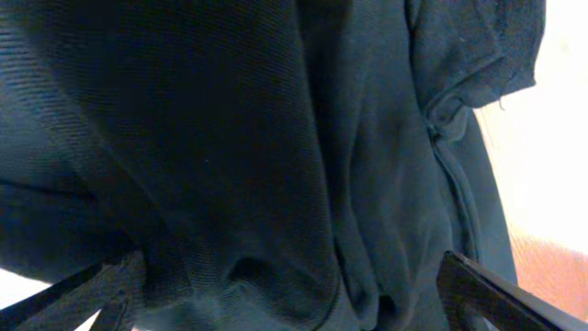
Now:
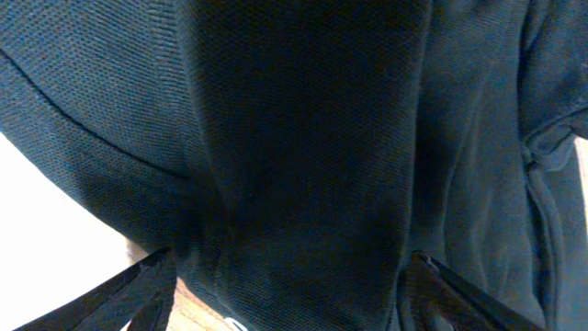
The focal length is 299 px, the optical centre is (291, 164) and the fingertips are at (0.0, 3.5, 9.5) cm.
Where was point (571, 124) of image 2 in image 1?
[458, 95]
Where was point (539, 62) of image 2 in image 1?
[424, 39]
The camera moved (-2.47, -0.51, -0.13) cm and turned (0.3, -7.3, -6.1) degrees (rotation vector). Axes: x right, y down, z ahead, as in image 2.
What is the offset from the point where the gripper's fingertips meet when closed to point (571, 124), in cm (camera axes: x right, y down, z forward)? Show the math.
Match in image 1: (458, 95)
Lens distortion: small
Without the rotation = (458, 95) rotated by (-0.3, 7.3, 6.1) degrees = (519, 113)
Disparity in x = 519 − 571 = -52 px
Pixels from centre = 519 − 291 = 228 px
Depth = (focal length × move right − pixels from centre × move ahead) / disparity = (299 × (-2.47) − 228 × (-0.13)) / (-52) = (-738.53 − (-29.64)) / (-52) = -708.89 / (-52) = 13.6 cm
Right of the camera ≈ 12.9 cm
Down from the camera ≈ -1.8 cm
Offset = (right, down, depth) − fingertips = (12.9, -1.8, 13.6) − (0.0, 3.5, 9.5) = (12.9, -5.3, 4.1) cm
Between the fingers? no
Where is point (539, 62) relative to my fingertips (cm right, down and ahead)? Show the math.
Match in image 1: (424, 39)
Lens distortion: small
Without the rotation = (424, 39) rotated by (-0.3, 7.3, 6.1) degrees = (486, 50)
Disparity in x = 486 − 539 = -53 px
Pixels from centre = 486 − 291 = 195 px
Depth = (focal length × move right − pixels from centre × move ahead) / disparity = (299 × (-2.47) − 195 × (-0.13)) / (-53) = (-738.53 − (-25.35)) / (-53) = -713.18 / (-53) = 13.5 cm
Right of the camera ≈ 11.4 cm
Down from the camera ≈ -4.6 cm
Offset = (right, down, depth) − fingertips = (11.4, -4.6, 13.5) − (0.0, 3.5, 9.5) = (11.4, -8.1, 4.0) cm
Between the fingers? no
